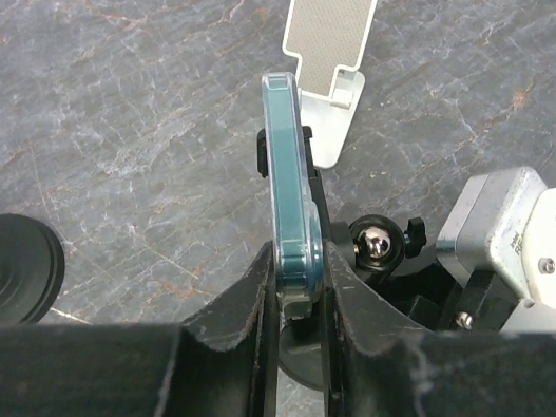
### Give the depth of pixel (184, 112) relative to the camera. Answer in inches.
approx. 16.5 in

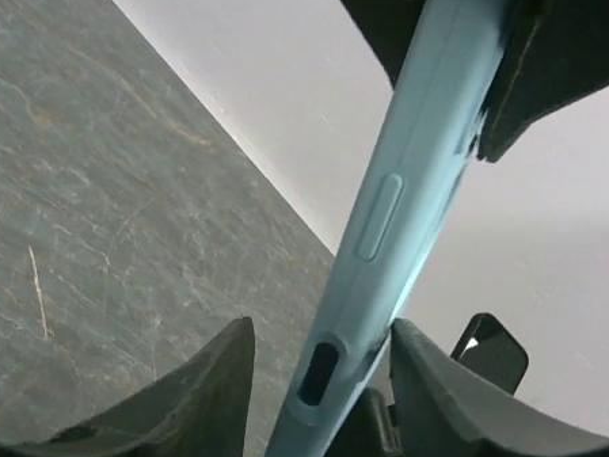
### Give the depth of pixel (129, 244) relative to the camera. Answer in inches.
approx. 16.9 in

